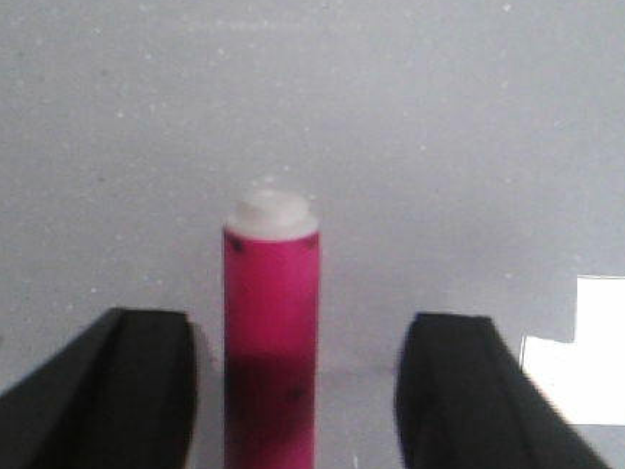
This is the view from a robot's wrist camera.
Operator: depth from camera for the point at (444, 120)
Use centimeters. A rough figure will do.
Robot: It's 12 centimeters away.
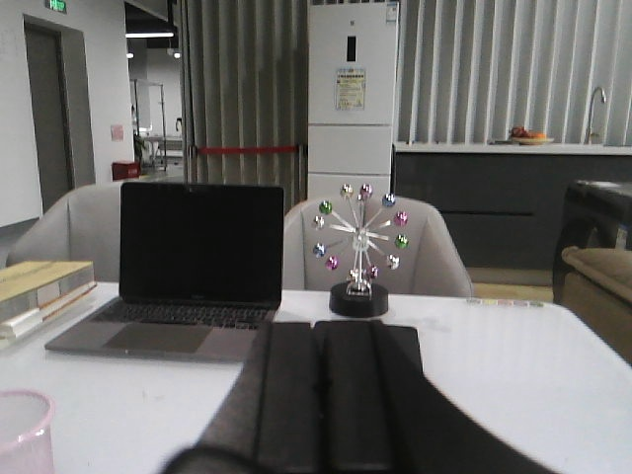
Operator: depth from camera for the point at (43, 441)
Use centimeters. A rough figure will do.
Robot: It's 37 centimeters away.
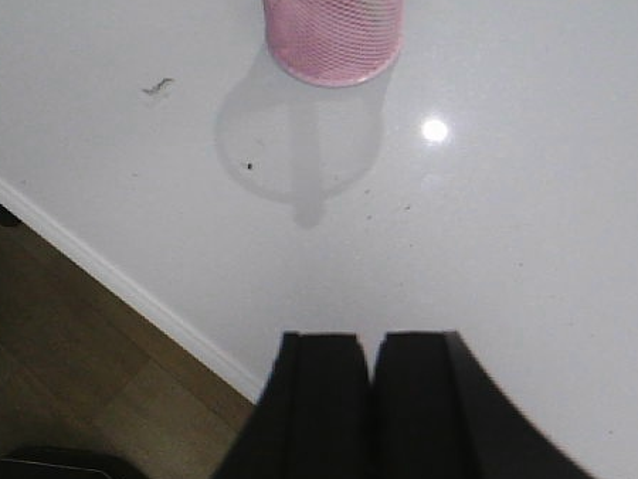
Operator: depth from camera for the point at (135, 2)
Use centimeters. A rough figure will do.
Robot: It's 43 centimeters away.
